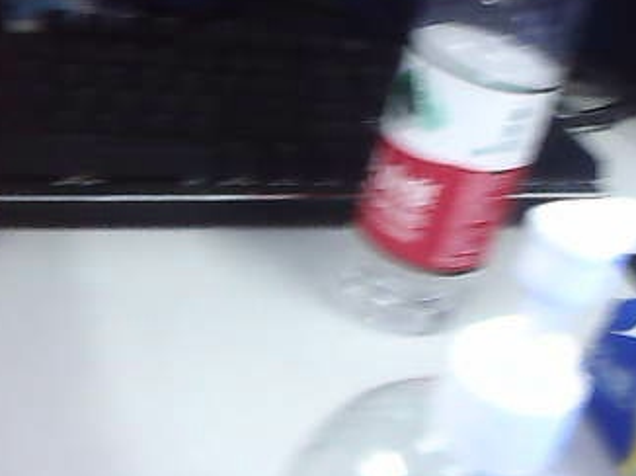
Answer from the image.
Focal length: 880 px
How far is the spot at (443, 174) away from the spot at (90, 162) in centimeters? About 15.5 cm apart.
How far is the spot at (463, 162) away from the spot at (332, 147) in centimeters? About 11.0 cm apart.
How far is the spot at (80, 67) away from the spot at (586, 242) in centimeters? About 33.0 cm apart.
